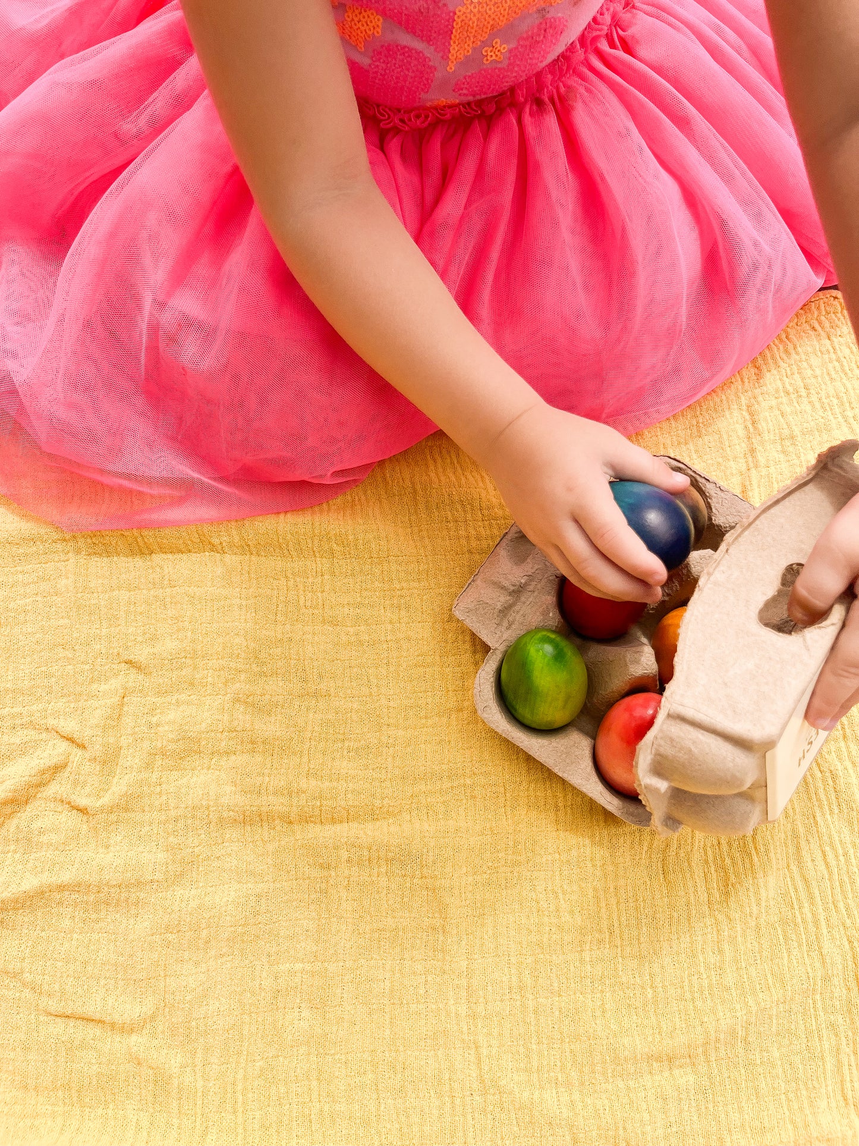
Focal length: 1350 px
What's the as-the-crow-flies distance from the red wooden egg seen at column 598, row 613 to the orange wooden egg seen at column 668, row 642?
Approx. 0.034 m

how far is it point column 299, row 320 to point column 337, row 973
Approx. 0.306 m

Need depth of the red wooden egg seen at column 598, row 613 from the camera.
Approx. 0.625 m

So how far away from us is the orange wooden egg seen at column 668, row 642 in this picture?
Approx. 0.620 m

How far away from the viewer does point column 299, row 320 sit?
Approx. 0.648 m

